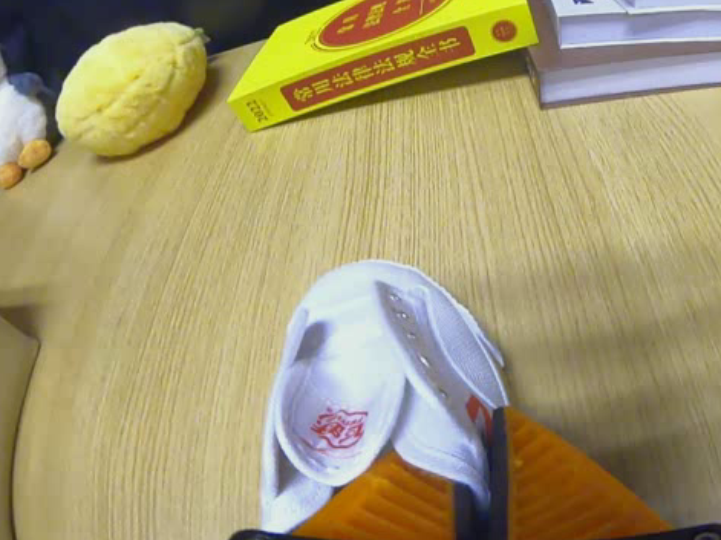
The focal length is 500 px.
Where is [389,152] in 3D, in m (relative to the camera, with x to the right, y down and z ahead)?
(0.020, -0.098, 0.359)

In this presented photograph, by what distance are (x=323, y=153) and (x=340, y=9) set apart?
0.706 feet

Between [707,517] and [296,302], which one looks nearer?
[707,517]

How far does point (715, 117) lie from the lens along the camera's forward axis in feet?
0.905

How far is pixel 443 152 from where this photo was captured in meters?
0.341

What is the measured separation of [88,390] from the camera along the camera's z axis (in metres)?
0.305

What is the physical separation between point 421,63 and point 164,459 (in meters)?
0.368

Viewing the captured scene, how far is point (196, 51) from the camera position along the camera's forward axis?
1.588ft

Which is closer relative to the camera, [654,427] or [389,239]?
[654,427]

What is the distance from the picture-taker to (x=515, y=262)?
10.38 inches

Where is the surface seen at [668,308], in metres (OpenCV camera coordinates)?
(0.148, 0.026, 0.213)

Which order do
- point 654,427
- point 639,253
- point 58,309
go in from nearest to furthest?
point 654,427
point 639,253
point 58,309

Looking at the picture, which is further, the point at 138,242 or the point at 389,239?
the point at 138,242

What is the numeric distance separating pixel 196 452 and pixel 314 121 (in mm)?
312

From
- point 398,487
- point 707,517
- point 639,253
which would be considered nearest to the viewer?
point 398,487

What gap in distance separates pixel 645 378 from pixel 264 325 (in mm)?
208

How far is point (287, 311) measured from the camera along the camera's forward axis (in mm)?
295

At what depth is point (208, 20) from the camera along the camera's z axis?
0.657 m

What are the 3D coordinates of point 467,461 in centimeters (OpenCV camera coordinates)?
(2.5, 5.8, 12.0)

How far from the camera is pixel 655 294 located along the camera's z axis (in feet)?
0.721

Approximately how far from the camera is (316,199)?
351mm

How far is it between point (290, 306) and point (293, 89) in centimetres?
22.4

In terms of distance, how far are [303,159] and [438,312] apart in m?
0.250
